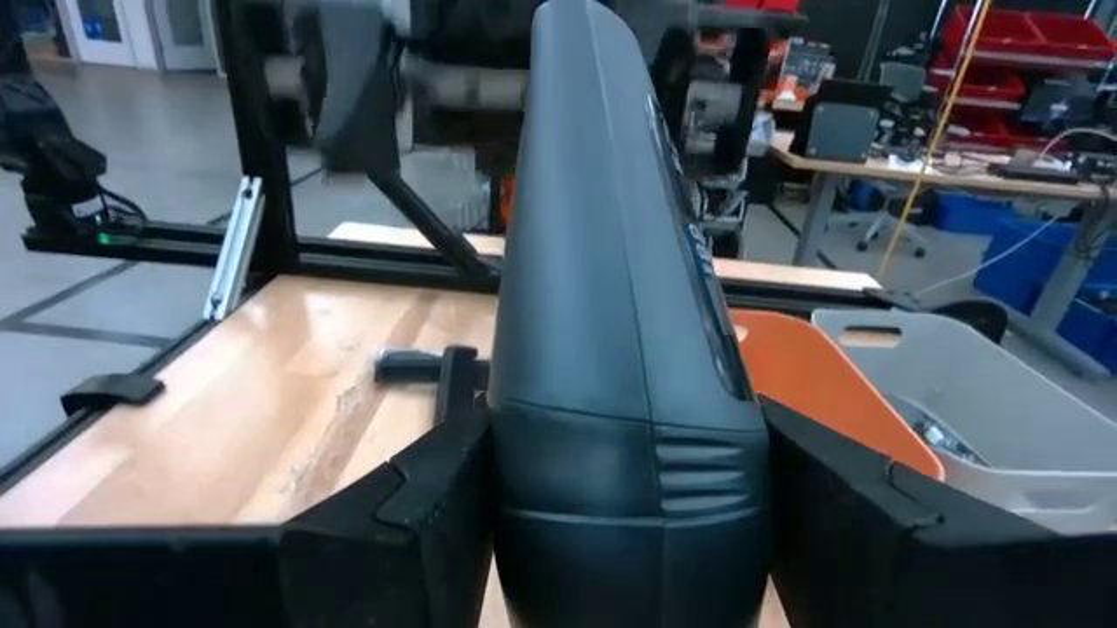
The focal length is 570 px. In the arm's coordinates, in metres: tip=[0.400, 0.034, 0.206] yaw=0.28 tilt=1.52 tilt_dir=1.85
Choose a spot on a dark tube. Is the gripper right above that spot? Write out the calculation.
Dark tube: at (611, 262)
Spot straight below the gripper: (616, 414)
Gap right in the image ≈ -0.006 m
Gap up in the image ≈ -0.014 m, after correcting for the viewing angle (in raw pixels, the point is above the landing spot)
Image right, in the arm's axes = (cos(yaw), sin(yaw)) = (cos(0.28), sin(0.28)) = (0.961, 0.276)
Image up, in the arm's axes = (-sin(yaw), cos(yaw)) = (-0.276, 0.961)
Move = gap right × image right + gap up × image up = -0.006 × (0.961, 0.276) + (-0.014) × (-0.276, 0.961) = (-0.002, -0.015) m
New position = tip + move = (0.400, 0.034) + (-0.002, -0.015) = (0.398, 0.019) m
Distance to move = √((-0.002)² + (-0.015)²) = 0.015 m
Lined up (within 0.02 m)? 0.015 < 0.02, so yes
